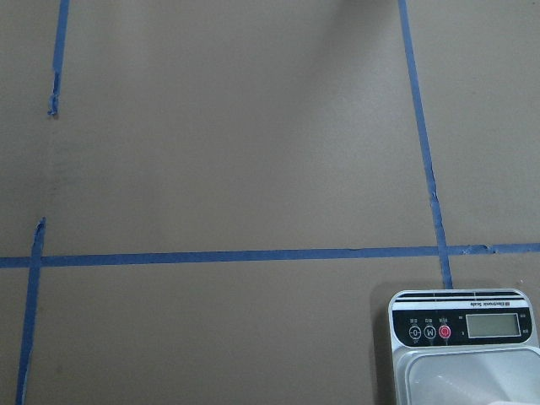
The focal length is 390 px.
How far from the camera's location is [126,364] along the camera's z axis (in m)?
0.35

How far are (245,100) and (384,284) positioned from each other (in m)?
0.24

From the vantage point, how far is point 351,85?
0.45 m

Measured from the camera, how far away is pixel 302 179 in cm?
41.4

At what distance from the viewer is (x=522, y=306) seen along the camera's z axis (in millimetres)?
384

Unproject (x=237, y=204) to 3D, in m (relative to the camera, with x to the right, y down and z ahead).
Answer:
(-0.033, 0.000, 0.399)

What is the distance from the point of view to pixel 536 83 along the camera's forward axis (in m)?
0.48

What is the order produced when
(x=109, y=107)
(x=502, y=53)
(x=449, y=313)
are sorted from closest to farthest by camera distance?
(x=449, y=313), (x=109, y=107), (x=502, y=53)

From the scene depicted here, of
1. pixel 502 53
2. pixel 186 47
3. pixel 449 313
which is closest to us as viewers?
pixel 449 313

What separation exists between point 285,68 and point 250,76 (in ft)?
0.14

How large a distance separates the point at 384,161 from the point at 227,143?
0.563 feet

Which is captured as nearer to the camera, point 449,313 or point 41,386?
point 41,386

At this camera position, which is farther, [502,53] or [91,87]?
[502,53]

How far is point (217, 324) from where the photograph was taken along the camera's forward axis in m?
0.37

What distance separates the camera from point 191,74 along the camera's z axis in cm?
43.0

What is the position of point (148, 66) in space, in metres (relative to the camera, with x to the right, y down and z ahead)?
(-0.133, -0.151, 0.427)

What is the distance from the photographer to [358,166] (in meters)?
0.42

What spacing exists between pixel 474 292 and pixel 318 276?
0.501 ft

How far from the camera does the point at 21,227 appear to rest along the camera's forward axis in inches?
14.55

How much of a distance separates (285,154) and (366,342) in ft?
0.68

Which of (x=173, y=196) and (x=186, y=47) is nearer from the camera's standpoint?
(x=173, y=196)

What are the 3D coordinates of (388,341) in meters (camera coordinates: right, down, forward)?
(0.115, 0.133, 0.381)

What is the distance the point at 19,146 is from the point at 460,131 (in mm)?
472
